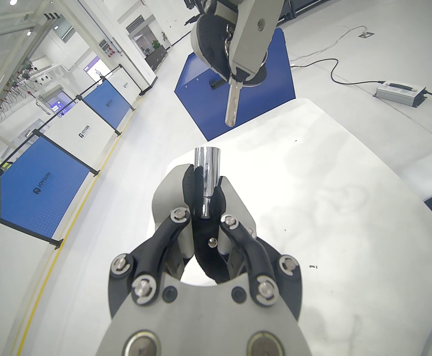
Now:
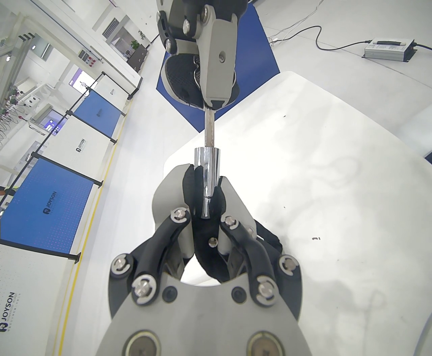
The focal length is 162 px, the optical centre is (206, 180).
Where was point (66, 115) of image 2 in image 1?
[76, 99]
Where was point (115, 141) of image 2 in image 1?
[119, 133]
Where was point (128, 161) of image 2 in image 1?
[129, 155]
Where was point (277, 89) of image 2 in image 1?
[291, 113]
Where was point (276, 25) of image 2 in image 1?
[295, 51]
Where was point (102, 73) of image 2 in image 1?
[119, 65]
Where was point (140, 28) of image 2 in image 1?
[163, 30]
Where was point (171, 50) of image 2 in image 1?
moved
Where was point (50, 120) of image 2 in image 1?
[58, 101]
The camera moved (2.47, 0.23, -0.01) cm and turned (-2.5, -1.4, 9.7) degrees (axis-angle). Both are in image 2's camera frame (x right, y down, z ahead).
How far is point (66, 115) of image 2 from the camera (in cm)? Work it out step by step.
In image 1: (76, 99)
Lens distortion: too large to triangulate
Depth by eye ≈ 340.2 cm
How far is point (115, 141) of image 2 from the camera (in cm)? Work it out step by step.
In image 1: (119, 133)
Lens distortion: small
Corrected for the turn = (119, 133) rotated by (2.5, 1.4, -9.7) degrees = (116, 141)
Parallax in x = 116 - 115 = 1 px, too small to triangulate
Depth by eye ≈ 414.0 cm
